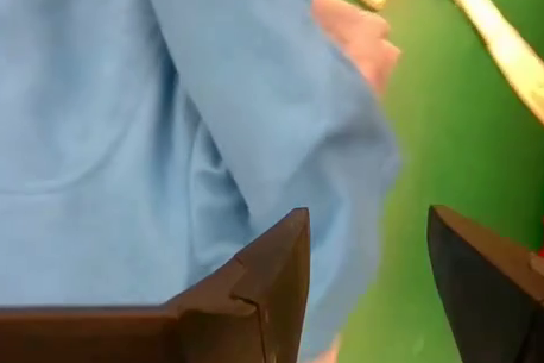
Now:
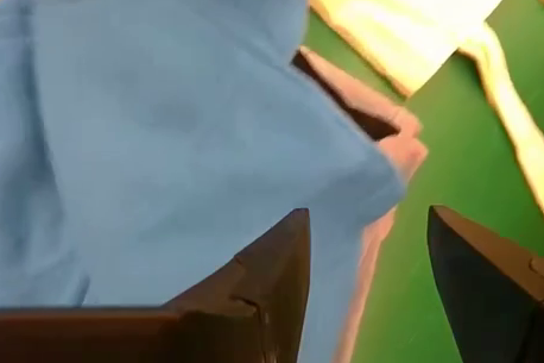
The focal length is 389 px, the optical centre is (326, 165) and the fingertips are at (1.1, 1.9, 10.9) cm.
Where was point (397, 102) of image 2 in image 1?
[366, 14]
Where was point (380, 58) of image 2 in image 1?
out of view
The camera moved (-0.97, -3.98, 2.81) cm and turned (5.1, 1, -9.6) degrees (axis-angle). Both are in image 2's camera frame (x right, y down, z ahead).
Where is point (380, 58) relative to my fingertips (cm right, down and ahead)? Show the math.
Match in image 1: out of view, so can't triangulate
Estimated depth ≈ 29.1 cm
Right of the camera = (x - centre x) * depth / focal length = (380 - 326) * 29.1 / 389 = 4.0 cm
Down from the camera = (y - centre y) * depth / focal length = (58 - 165) * 29.1 / 389 = -8.0 cm
Offset = (right, down, depth) - fingertips = (4.0, -8.0, 29.1) - (1.1, 1.9, 10.9) = (2.9, -9.9, 18.2) cm
Between the fingers? no
